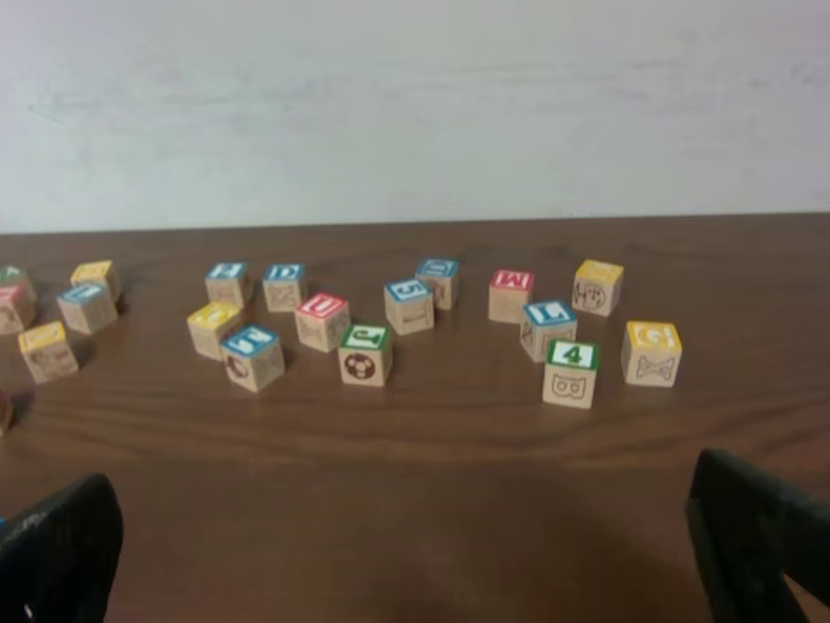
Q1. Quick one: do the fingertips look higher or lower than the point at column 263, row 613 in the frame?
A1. Higher.

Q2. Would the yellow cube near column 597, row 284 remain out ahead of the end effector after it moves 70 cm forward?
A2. No.

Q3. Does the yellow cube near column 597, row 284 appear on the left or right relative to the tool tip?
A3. right

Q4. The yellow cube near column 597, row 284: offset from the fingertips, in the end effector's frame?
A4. Right: 15.6 cm, down: 9.0 cm, forward: 32.8 cm.

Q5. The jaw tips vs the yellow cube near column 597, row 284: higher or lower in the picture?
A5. Lower.

